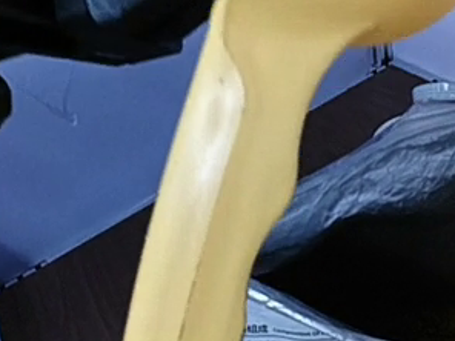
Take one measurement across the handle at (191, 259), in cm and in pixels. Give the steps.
Real size: about 2.0 cm
Edges: (146, 244), (248, 278)
Size in pixels = sqrt((248 - 146)^2 + (278 - 244)^2) = 108 px
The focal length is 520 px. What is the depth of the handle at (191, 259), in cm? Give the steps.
Distance from the camera = focal length * real size / size in pixels = 520 * 2.0 / 108 = 9.6 cm
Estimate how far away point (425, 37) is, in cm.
77.3
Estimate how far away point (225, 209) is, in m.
0.090
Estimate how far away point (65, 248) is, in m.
0.727
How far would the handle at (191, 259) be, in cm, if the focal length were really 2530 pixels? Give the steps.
Distance from the camera = focal length * real size / size in pixels = 2530 * 2.0 / 108 = 46.9 cm
